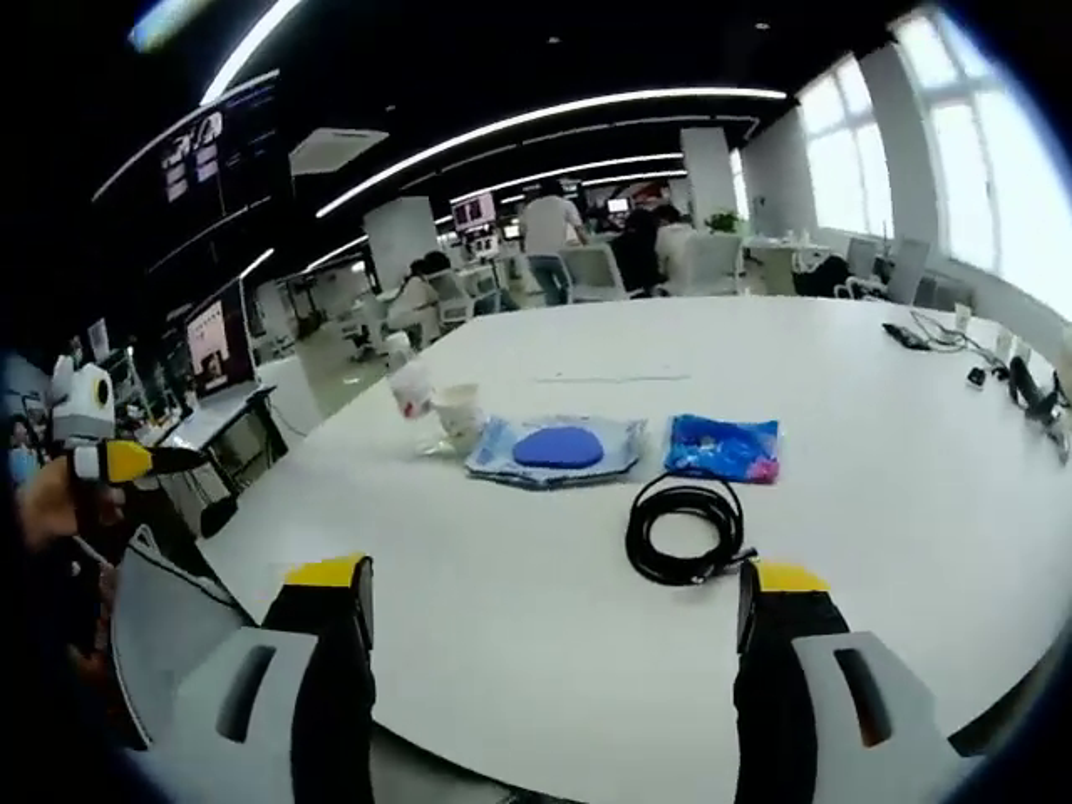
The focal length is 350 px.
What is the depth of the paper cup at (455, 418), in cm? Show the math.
Actual size ≈ 5.8 cm
Edge pixels: (439, 421), (482, 414)
Size in pixels = sqrt((482 - 439)^2 + (421 - 414)^2) = 44 px
Depth = focal length * actual size / size in pixels = 350 * 5.8 / 44 = 46.1 cm
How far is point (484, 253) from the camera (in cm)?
350.8
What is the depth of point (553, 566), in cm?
28.9
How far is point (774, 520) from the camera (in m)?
0.275
